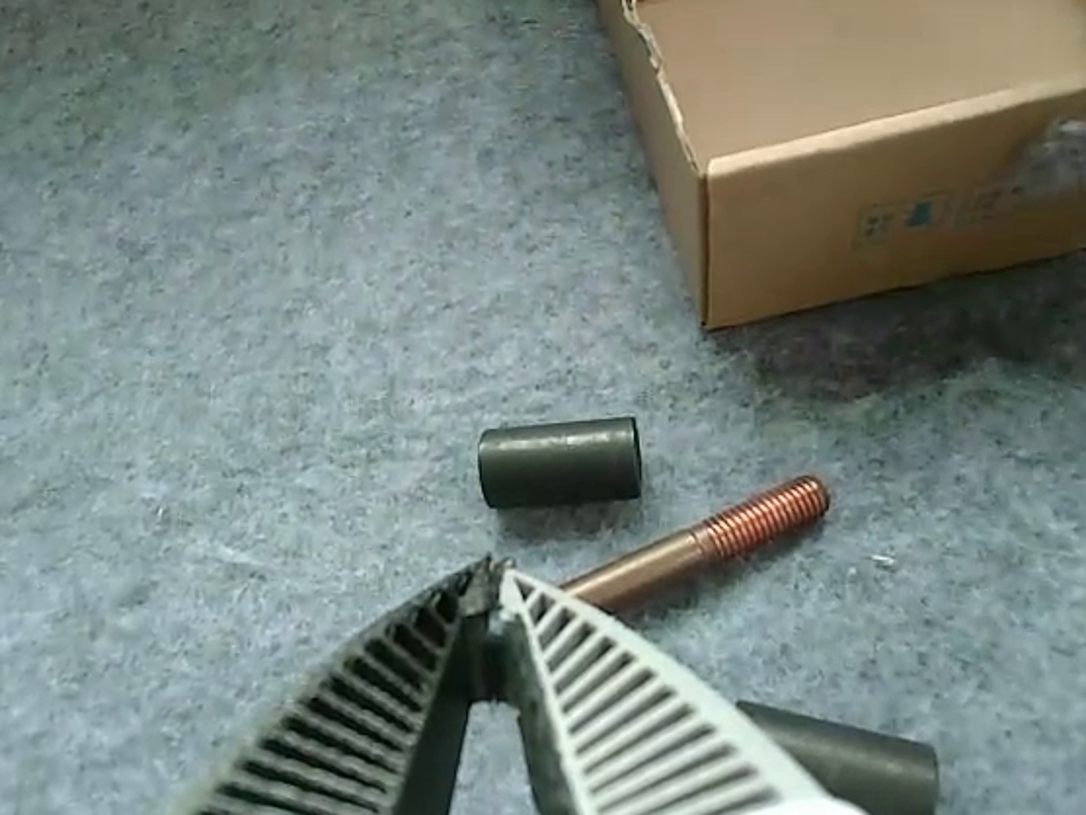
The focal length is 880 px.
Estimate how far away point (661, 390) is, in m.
0.208
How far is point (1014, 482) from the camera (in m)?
0.182
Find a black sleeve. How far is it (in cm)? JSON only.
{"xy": [560, 465], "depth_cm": 18.7}
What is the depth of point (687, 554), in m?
0.178
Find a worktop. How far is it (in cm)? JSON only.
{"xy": [215, 273], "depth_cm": 25.3}
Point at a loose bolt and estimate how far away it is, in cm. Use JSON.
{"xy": [702, 543], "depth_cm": 18.0}
